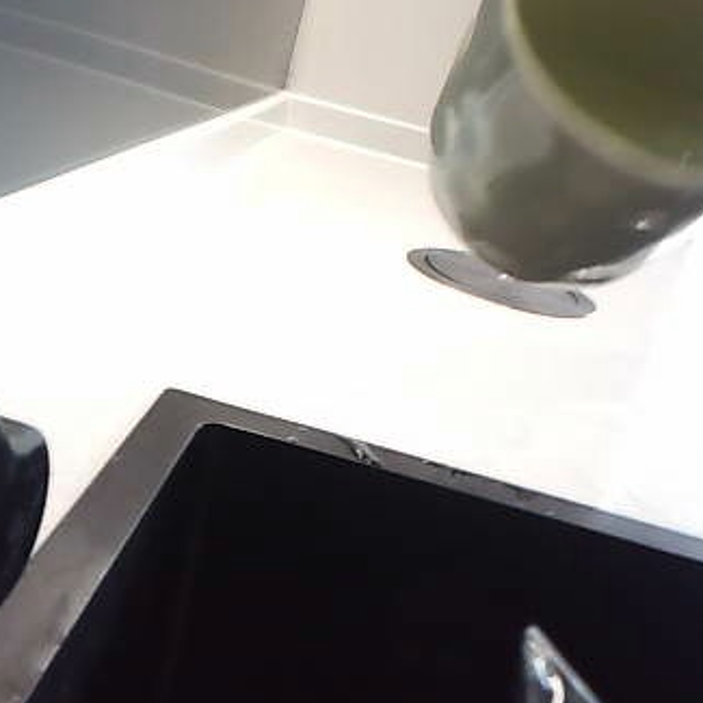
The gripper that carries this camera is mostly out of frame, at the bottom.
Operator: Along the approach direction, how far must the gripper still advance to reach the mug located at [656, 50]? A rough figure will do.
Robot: 23 centimeters.
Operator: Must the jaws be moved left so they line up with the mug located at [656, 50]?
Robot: No.
